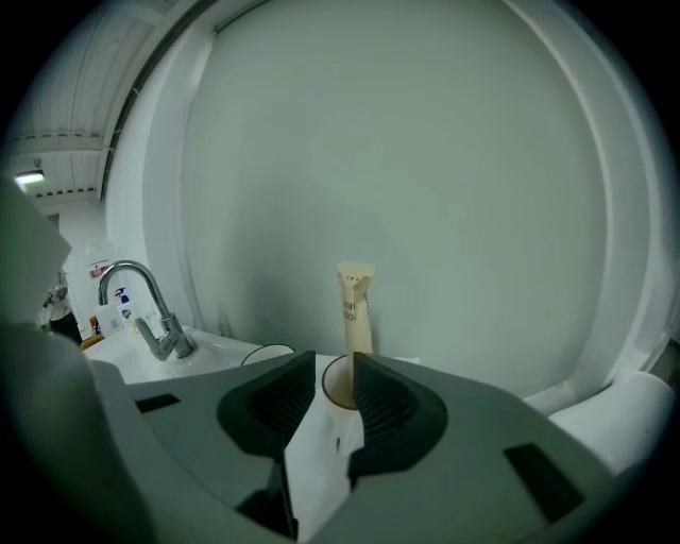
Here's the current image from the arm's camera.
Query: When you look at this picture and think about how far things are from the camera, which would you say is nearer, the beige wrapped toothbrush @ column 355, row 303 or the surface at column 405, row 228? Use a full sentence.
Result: Of the beige wrapped toothbrush @ column 355, row 303 and the surface at column 405, row 228, nearest the camera position is the beige wrapped toothbrush @ column 355, row 303.
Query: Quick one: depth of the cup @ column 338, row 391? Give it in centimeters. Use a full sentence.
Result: Looking through the camera, the cup @ column 338, row 391 is about 14.4 cm away.
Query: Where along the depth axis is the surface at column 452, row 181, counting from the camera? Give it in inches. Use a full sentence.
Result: The surface at column 452, row 181 is at a depth of 9.7 in.
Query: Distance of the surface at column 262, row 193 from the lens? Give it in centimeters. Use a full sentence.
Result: In camera coordinates, the surface at column 262, row 193 has a depth of 34.8 cm.
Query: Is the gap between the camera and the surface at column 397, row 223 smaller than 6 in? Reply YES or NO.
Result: NO
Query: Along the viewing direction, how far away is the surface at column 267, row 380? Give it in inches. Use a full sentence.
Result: From the lens, the surface at column 267, row 380 is about 2.4 in away.
